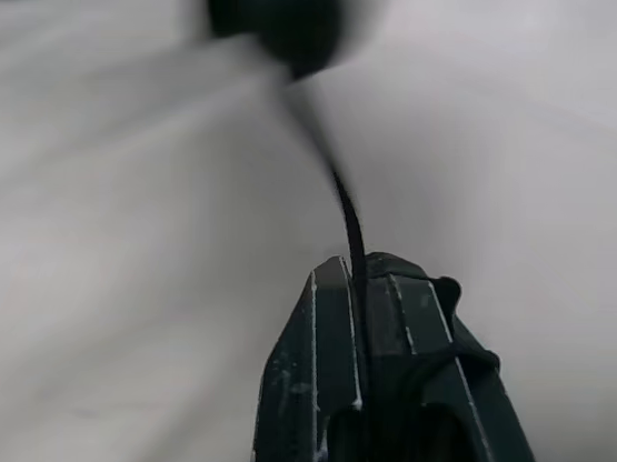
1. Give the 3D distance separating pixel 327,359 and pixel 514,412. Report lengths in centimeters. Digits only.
2.6
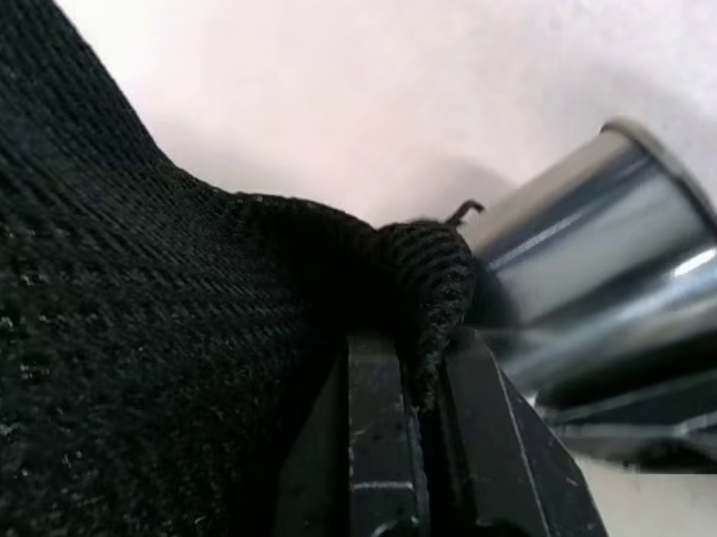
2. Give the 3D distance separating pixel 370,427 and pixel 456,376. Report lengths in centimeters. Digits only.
1.3
